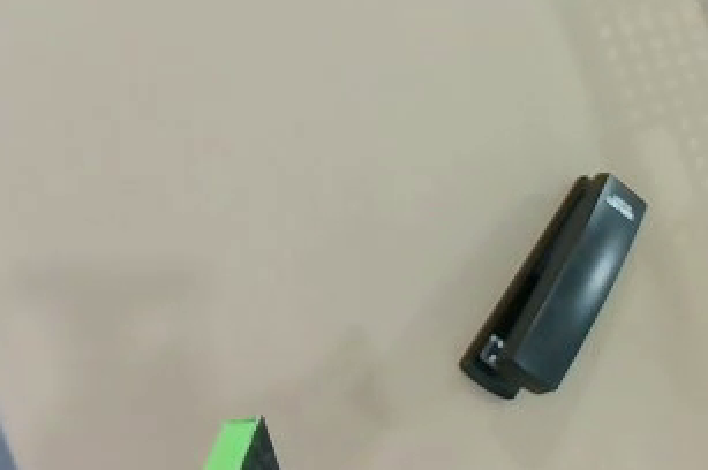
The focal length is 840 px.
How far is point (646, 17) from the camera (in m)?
0.463
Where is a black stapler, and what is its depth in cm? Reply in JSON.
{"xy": [524, 349], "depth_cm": 36.5}
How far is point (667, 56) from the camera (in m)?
0.462
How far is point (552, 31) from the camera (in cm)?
44.5
